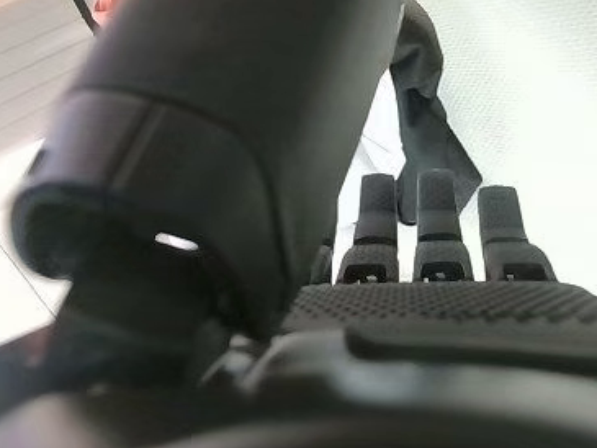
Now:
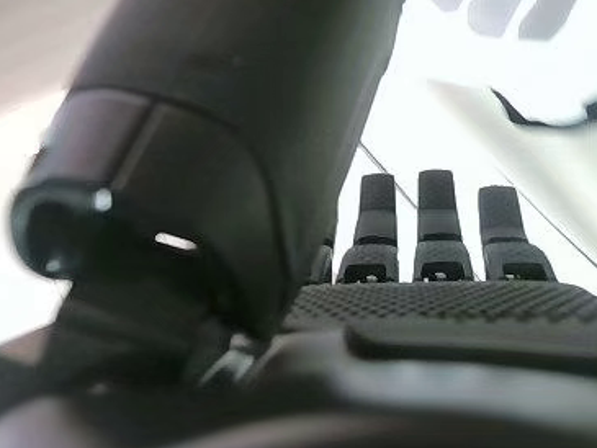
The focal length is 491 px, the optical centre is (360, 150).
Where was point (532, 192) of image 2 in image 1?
hidden
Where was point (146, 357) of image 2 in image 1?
on the gripper
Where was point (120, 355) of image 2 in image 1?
on the gripper
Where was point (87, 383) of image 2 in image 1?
on the gripper
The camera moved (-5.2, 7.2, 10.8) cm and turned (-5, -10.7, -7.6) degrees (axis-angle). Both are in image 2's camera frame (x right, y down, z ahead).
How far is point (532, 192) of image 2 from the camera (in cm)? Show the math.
Same point in image 1: hidden, so can't triangulate
Depth by eye: about 44.1 cm
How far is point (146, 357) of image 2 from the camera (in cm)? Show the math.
Same point in image 1: it moves with the camera, so can't triangulate
Depth by eye: about 4.7 cm
